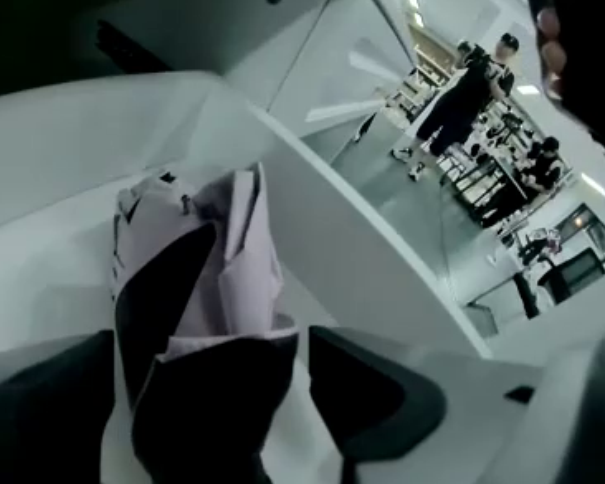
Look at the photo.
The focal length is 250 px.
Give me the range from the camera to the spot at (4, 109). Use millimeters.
That's 46 mm.

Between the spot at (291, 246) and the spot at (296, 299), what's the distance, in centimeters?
4.1 cm

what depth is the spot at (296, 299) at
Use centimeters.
The spot at (296, 299) sits about 19.6 cm away.

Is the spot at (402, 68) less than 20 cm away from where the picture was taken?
Nope.

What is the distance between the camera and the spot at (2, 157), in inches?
About 2.3 in from the camera.

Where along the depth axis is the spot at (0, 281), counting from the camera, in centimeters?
It's 7.0 cm away.

